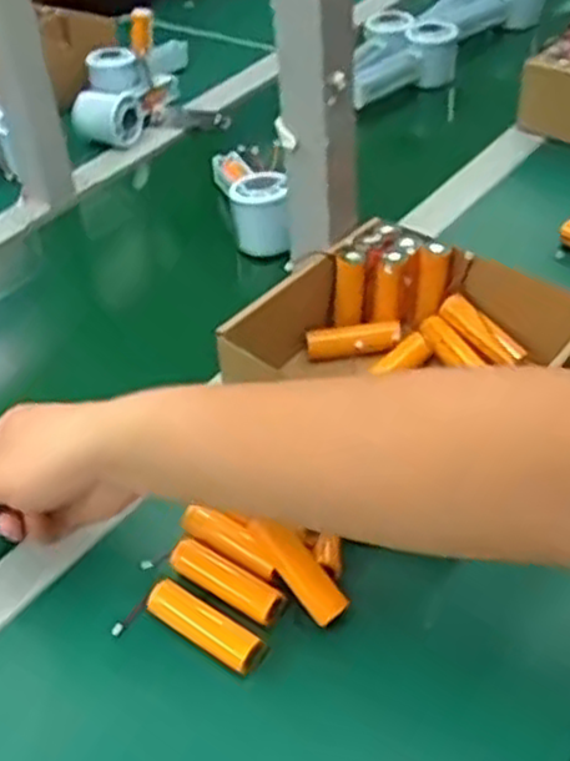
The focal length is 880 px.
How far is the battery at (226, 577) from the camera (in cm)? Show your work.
Edge pixels: (172, 549), (279, 615)
Physical size ~ 7.5 cm
Size in pixels = sqrt((279 - 172)**2 + (615 - 549)**2) = 126 px
Distance from the camera = focal length * physical size / size in pixels = 880 * 7.5 / 126 = 52.4 cm
